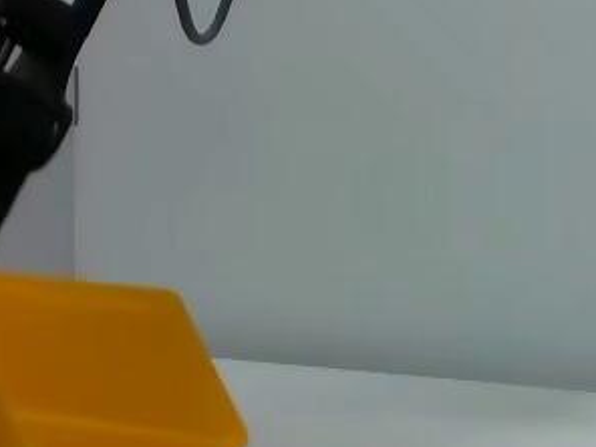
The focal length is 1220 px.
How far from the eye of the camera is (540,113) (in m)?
0.826

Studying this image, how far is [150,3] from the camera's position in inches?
34.48

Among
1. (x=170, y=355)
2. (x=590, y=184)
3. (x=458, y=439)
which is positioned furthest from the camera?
(x=590, y=184)

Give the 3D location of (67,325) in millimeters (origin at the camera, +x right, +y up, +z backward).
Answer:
(-100, -44, -537)

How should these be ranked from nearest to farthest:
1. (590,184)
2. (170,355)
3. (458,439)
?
(170,355) < (458,439) < (590,184)

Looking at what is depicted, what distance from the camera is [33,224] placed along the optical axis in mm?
855

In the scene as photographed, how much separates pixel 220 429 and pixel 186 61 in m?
0.412

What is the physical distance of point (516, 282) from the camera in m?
0.848

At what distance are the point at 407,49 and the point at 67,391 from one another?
397 mm

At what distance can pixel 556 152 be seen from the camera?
2.715 ft

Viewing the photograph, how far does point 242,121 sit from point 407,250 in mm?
149

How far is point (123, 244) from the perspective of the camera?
35.80 inches

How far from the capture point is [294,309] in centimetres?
88.8

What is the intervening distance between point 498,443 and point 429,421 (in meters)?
0.051

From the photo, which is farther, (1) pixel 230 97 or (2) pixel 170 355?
(1) pixel 230 97

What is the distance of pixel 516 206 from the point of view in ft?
2.754

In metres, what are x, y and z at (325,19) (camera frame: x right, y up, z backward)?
(0.019, 0.142, -0.849)

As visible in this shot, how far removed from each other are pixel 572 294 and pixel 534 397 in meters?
0.084

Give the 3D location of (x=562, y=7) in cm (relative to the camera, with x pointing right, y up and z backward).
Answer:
(17.6, 14.4, -81.2)

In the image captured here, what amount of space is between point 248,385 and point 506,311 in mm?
188

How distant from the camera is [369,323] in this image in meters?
0.877

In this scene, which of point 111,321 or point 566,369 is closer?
point 111,321

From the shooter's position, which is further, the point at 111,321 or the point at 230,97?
the point at 230,97
